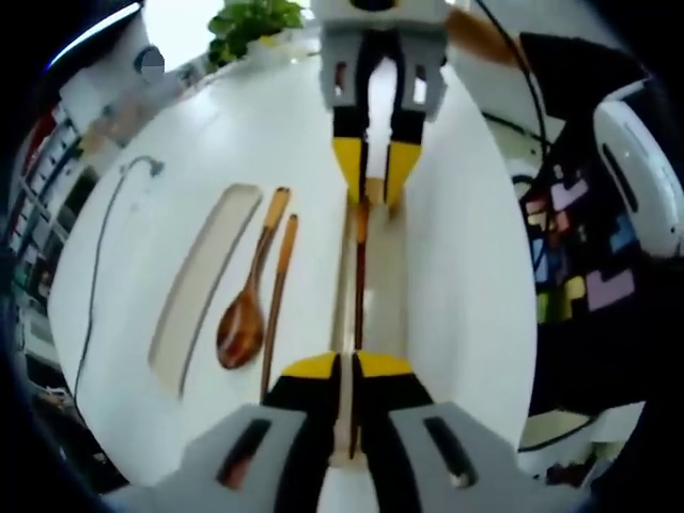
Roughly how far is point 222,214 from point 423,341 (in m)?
0.24

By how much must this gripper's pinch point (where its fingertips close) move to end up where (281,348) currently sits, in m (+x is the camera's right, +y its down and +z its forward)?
(-0.049, 0.022, 0.031)

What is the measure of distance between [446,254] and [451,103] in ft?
1.19

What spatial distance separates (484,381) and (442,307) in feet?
0.24

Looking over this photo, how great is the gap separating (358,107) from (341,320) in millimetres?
150

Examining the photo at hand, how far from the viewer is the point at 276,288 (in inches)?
6.91

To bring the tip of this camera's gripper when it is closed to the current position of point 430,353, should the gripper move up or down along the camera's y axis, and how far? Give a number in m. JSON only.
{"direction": "down", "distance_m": 0.024}

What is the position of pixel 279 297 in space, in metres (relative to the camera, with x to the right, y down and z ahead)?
(-0.056, 0.035, 0.173)

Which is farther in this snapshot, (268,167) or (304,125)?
(304,125)

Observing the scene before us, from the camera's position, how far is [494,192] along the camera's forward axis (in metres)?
0.22

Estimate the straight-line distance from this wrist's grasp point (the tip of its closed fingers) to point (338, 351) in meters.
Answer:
0.04

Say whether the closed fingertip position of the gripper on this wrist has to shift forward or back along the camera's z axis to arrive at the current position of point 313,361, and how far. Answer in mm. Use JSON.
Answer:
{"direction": "back", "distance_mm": 32}

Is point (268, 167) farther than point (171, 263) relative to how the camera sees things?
Yes

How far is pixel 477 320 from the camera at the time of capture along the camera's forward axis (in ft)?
0.51

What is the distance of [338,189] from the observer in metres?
0.23

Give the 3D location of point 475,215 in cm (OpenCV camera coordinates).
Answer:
(13.2, -4.0, 20.4)

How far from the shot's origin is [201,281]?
185 millimetres

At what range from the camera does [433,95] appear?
0.346 feet

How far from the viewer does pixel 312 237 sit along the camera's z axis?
200 mm

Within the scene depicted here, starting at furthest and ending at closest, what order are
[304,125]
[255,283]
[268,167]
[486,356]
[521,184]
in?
[521,184], [304,125], [268,167], [255,283], [486,356]

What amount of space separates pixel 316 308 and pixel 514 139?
2133 millimetres

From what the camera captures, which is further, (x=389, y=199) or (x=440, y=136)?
(x=440, y=136)

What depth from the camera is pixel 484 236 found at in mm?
192

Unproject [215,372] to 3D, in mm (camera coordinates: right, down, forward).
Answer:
(-112, 100, 145)

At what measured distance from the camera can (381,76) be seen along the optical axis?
416 mm

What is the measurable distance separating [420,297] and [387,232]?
6.4 cm

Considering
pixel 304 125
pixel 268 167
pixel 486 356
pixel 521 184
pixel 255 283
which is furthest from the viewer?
pixel 521 184
